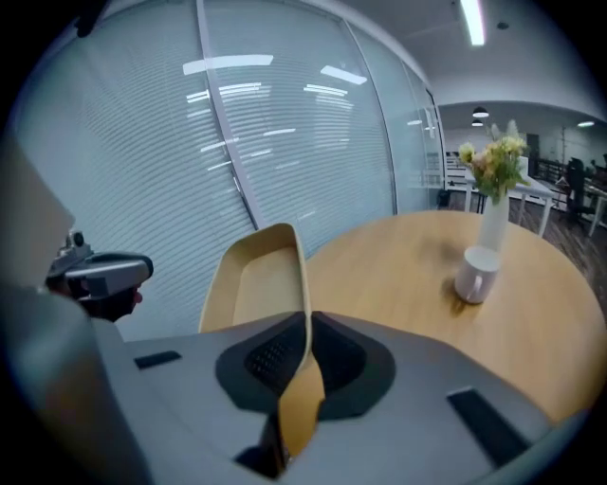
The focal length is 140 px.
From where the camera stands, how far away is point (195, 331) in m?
0.495

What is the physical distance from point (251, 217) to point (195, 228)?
21.8cm

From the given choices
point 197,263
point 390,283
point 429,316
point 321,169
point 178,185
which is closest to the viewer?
point 429,316

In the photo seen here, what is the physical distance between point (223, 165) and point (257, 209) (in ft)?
0.693

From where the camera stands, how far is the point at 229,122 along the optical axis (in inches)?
15.17

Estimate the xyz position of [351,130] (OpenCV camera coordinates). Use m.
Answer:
(0.258, -0.653, 0.694)

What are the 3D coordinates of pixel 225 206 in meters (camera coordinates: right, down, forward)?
(-0.307, -0.133, 0.485)

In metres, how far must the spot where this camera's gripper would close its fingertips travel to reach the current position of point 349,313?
0.251

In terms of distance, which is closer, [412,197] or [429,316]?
[429,316]

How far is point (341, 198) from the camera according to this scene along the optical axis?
77.6 centimetres

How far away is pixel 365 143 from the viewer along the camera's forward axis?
2.547ft

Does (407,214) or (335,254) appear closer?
(335,254)

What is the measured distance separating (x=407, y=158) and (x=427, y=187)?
2.719 feet

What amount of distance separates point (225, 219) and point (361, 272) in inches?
20.30

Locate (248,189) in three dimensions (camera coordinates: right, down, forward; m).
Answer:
(-0.215, -0.187, 0.481)

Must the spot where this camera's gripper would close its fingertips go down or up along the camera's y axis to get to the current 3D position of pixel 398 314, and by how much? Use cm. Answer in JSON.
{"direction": "down", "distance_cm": 10.4}

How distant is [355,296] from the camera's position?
34.2 centimetres

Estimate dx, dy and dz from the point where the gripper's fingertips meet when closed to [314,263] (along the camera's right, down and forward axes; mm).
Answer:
(34, 32, 426)

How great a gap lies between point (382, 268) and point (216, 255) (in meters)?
0.591

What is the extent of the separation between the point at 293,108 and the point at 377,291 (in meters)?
0.780

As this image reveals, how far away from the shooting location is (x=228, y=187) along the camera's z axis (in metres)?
0.472

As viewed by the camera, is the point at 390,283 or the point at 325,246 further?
the point at 325,246

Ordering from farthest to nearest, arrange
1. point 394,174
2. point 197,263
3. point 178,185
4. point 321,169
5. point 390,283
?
point 394,174
point 321,169
point 197,263
point 178,185
point 390,283

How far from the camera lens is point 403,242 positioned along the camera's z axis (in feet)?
1.547

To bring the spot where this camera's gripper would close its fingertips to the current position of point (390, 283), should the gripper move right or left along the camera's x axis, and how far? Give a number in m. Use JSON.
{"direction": "right", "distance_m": 0.225}

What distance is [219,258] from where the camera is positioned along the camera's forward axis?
512 mm

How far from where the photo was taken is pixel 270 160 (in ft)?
1.717
